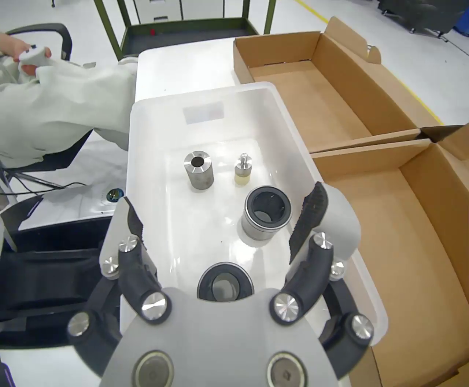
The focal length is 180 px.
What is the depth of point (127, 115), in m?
0.435
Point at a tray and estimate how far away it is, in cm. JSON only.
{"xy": [205, 94], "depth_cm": 23.3}
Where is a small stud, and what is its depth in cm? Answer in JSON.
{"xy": [242, 169], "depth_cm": 24.0}
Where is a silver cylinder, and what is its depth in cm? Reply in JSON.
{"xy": [198, 169], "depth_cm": 23.3}
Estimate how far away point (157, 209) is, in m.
0.263
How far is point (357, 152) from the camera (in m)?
0.229
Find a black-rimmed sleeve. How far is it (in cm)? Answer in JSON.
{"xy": [267, 213], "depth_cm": 24.9}
